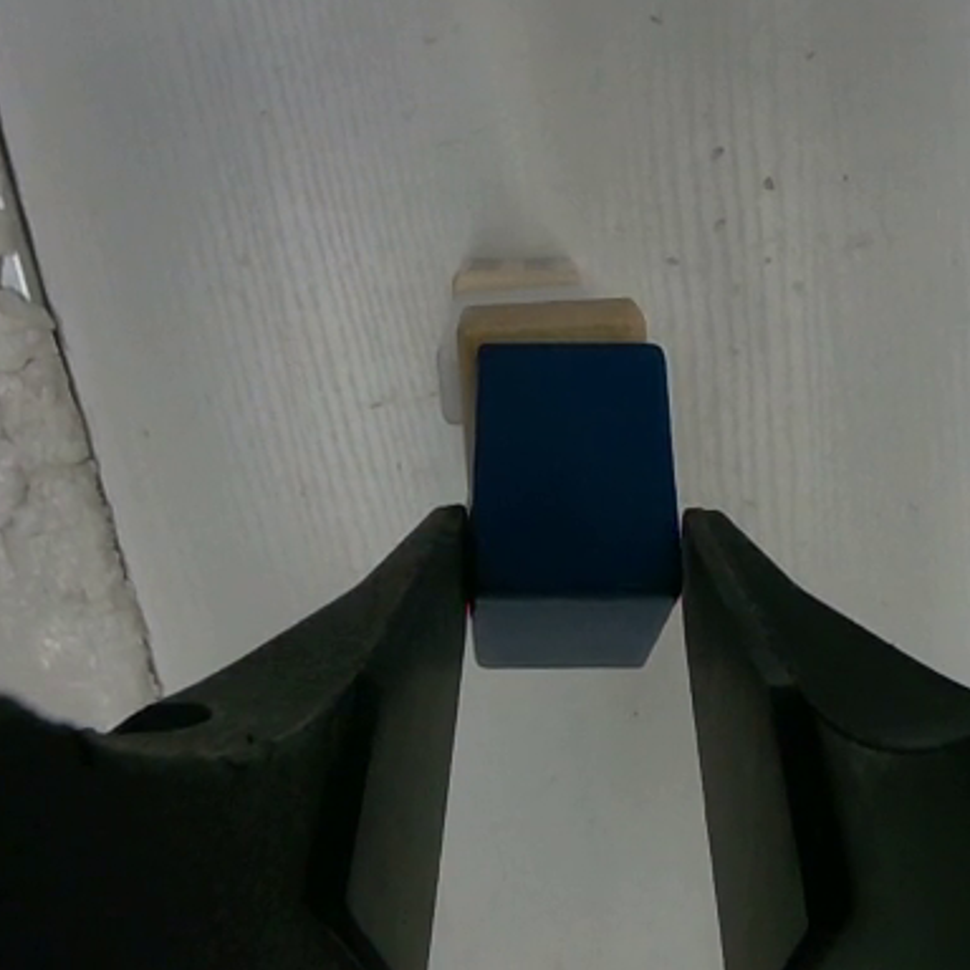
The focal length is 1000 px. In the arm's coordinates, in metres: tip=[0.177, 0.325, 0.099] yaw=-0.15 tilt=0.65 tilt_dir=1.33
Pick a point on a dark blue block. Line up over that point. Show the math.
Dark blue block: pixel (574, 498)
Spot straight below the gripper: (581, 506)
Error right in the picture ≈ -0.002 m
Error up in the picture ≈ 0.004 m
Picture right, in the arm's axes = (cos(yaw), sin(yaw)) = (cos(-0.15), sin(-0.15)) = (0.989, -0.149)
Picture up, in the arm's axes = (-sin(yaw), cos(yaw)) = (0.149, 0.989)
Move = error right * picture right + error up * picture up = -0.002 * (0.989, -0.149) + 0.004 * (0.149, 0.989) = (-0.001, 0.004) m
Goal = tip + move = (0.177, 0.325) + (-0.001, 0.004) = (0.176, 0.329) m
Distance to move = sqrt((-0.001)^2 + 0.004^2) = 0.004 m
Lined up to begin with (within 0.02 m)? 0.004 < 0.02, so yes
